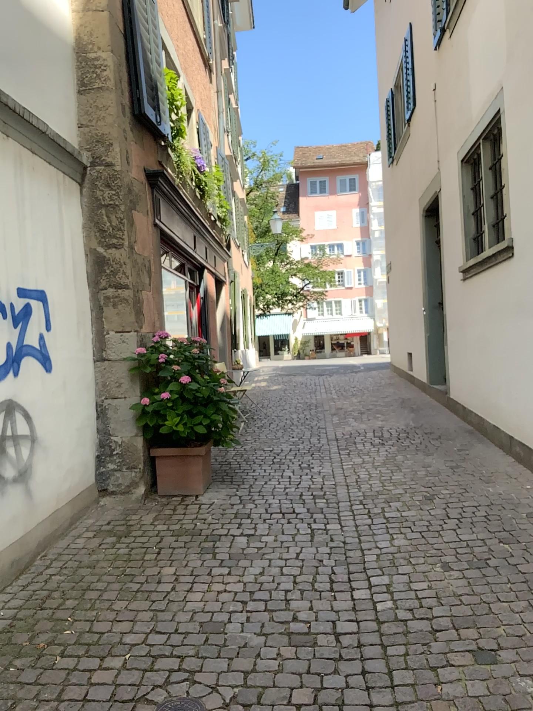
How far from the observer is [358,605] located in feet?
9.55

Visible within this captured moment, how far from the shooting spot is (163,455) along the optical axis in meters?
4.73

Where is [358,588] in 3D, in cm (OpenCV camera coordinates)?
(47, 122, 308)

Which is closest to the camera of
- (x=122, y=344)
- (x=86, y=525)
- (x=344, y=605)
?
(x=344, y=605)

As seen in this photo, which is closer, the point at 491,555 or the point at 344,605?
the point at 344,605

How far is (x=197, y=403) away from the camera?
486 centimetres

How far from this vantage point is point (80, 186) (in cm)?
450

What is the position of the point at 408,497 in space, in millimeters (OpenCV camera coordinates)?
(1050, 1074, 4449)

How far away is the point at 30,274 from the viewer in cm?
370

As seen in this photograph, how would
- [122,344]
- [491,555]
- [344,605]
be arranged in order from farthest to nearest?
[122,344], [491,555], [344,605]

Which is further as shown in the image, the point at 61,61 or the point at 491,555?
the point at 61,61

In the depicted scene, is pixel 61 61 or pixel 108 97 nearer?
pixel 61 61

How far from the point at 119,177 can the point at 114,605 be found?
11.1 ft

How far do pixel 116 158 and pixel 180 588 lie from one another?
11.3ft

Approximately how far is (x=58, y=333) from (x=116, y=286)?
85cm

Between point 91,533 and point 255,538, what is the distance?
1.11 metres

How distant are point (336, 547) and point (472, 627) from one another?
112 cm

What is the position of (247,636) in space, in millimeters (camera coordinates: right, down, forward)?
(-93, 1276, 2689)

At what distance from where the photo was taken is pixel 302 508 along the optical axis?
435cm

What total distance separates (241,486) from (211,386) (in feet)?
2.83

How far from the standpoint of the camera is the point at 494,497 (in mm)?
4316

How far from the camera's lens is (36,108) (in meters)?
3.91

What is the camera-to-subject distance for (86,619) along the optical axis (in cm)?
286
